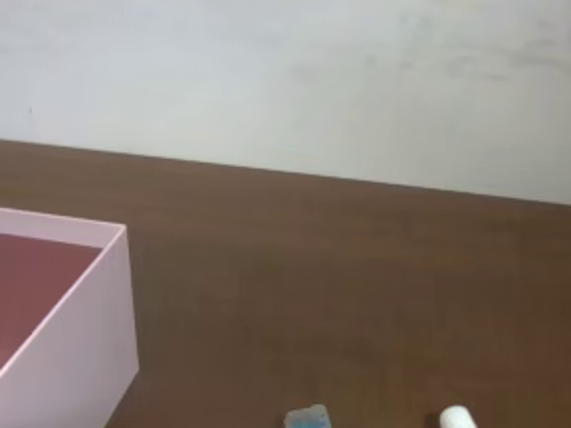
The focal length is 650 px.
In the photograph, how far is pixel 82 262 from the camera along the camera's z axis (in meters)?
0.33

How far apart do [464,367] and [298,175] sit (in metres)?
0.30

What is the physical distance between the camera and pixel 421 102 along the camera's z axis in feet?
1.91

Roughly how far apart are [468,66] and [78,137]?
380 mm

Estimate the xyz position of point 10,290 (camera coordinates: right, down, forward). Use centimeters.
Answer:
(-14.4, 4.1, 35.3)

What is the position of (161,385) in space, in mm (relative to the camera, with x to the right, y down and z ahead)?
(-68, 96, 360)

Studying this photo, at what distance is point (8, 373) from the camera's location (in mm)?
228

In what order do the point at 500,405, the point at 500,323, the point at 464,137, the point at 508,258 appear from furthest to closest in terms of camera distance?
the point at 464,137, the point at 508,258, the point at 500,323, the point at 500,405

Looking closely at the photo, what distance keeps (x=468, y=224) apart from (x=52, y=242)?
0.36 m

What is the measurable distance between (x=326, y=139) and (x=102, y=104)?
0.22 m

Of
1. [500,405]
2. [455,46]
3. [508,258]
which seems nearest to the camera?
[500,405]

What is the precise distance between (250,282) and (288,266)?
1.42 inches

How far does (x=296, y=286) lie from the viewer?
45.7 centimetres

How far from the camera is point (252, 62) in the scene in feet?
1.94

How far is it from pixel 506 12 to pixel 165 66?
1.002 feet

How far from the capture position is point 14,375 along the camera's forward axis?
23.3cm

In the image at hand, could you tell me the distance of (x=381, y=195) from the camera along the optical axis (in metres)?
0.60

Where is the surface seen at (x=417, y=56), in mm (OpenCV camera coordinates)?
(117, -138, 564)

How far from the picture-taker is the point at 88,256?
332 millimetres

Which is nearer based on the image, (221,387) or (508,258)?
(221,387)

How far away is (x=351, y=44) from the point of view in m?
0.57

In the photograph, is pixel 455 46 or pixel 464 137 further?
pixel 464 137
